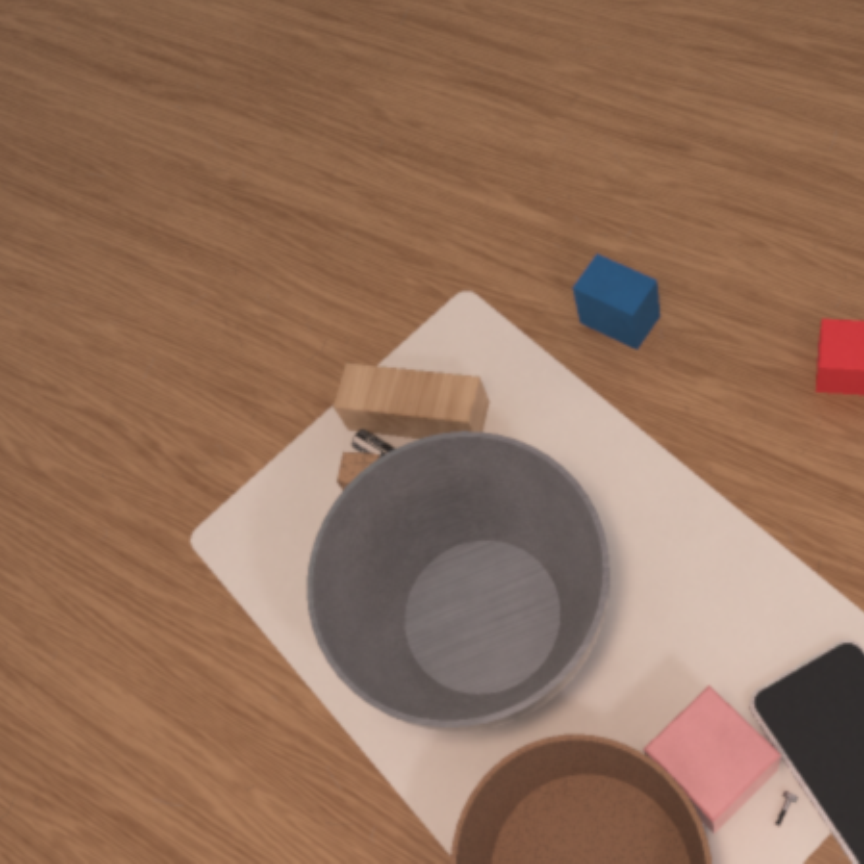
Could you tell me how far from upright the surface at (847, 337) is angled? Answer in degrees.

Around 90°

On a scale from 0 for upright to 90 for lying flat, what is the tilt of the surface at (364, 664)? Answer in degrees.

Around 21°

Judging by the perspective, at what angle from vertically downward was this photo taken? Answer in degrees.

Around 29°

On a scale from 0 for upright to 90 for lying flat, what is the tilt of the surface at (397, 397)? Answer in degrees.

Around 90°

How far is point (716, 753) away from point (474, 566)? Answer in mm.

Around 179 millimeters

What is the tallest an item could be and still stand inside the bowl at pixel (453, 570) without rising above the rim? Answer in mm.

Around 79 millimeters

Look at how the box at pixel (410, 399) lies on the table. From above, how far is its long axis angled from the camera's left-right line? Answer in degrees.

Around 13°

